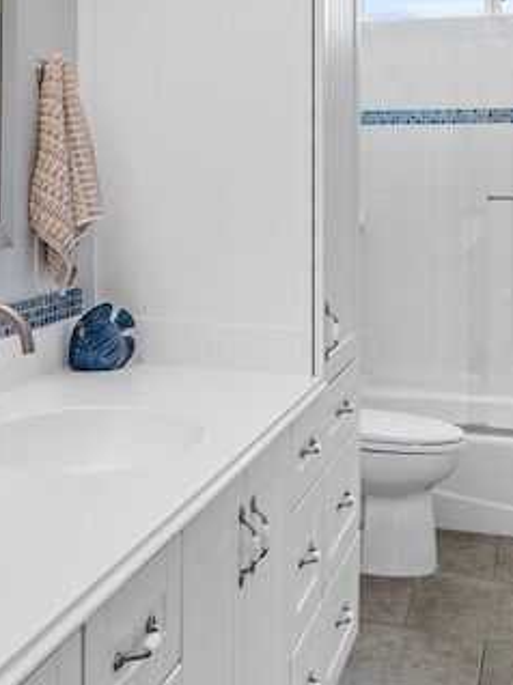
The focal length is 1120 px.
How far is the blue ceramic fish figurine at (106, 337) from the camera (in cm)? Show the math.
Opposite edges: (102, 303), (102, 372)
True span: about 14.3 cm
Span in pixels = 372 - 303 = 69 px
Depth = focal length * true span / span in pixels = 1120 * 14.3 / 69 = 232.1 cm
